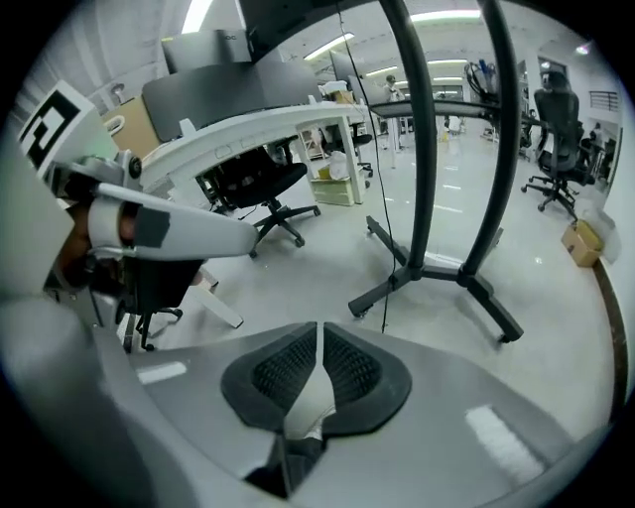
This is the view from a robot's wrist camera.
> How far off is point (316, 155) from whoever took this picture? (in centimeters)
392.7
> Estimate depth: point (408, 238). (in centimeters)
75.3
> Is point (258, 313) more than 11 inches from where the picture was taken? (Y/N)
Y
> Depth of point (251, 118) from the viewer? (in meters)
0.409
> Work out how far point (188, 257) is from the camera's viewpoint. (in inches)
2.7
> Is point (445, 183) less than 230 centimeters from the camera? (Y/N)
Y
